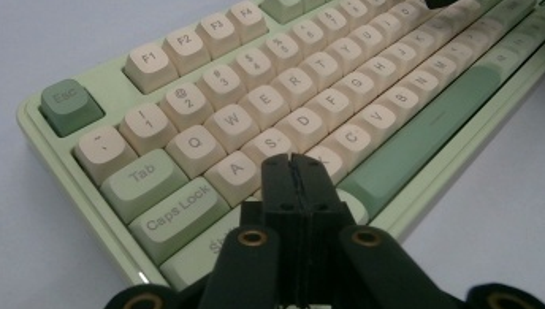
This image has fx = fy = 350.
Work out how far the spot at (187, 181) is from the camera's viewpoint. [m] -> The camera is 0.130 m from the spot at (187, 181).
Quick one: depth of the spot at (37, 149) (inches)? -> 5.0 in.
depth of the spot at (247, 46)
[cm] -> Roughly 17.4 cm from the viewpoint.
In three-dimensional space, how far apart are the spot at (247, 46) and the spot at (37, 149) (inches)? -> Estimated: 4.1 in.
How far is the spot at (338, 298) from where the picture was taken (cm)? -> 7.0 cm.
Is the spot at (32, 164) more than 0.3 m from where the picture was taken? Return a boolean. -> false
